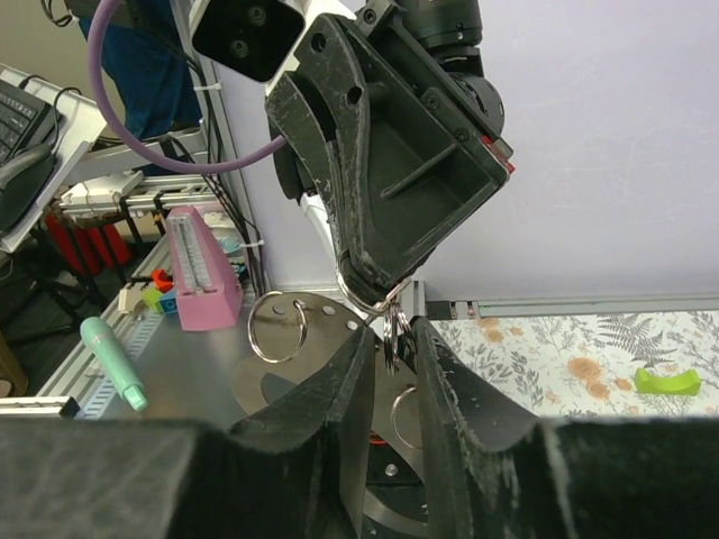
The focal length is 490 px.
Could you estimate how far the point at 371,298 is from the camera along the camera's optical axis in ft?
0.488

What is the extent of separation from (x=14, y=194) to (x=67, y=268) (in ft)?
7.278

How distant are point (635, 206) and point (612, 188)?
0.053m

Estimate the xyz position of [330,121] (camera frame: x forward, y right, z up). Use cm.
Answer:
(19.8, -1.1, 6.0)

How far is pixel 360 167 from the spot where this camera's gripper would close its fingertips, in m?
0.060

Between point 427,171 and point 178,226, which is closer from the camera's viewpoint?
point 427,171

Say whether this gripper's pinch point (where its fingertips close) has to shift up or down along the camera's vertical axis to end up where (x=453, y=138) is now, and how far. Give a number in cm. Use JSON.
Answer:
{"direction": "up", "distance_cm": 7.2}

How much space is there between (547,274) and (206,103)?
0.623 meters

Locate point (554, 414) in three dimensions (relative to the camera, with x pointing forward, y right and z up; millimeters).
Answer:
(616, 256, -191)

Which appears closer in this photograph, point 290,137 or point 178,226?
point 290,137

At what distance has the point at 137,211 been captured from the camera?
130.2 centimetres

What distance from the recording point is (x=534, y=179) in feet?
2.474

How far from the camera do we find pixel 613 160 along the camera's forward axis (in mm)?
722

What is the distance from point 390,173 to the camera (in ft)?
0.594

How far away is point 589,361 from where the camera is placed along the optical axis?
0.683 meters

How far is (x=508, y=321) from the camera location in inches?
30.54

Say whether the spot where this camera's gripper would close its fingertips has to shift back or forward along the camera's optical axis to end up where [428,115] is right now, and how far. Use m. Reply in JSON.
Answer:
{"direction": "forward", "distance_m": 0.043}

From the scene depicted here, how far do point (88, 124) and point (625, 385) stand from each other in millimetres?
730

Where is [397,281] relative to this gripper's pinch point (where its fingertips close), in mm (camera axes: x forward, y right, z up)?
(0, 1, 16)

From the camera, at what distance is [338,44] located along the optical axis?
0.192m

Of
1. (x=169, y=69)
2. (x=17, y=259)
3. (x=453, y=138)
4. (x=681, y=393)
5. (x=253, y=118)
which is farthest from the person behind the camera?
(x=17, y=259)

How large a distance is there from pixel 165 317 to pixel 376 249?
0.821 meters

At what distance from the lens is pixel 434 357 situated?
0.113 meters

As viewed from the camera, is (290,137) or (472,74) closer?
(290,137)

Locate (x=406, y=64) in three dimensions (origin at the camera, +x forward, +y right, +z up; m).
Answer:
(0.210, 0.020, 0.089)

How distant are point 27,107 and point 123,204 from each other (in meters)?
0.734

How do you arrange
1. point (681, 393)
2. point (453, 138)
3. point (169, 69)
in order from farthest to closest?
point (169, 69) → point (681, 393) → point (453, 138)
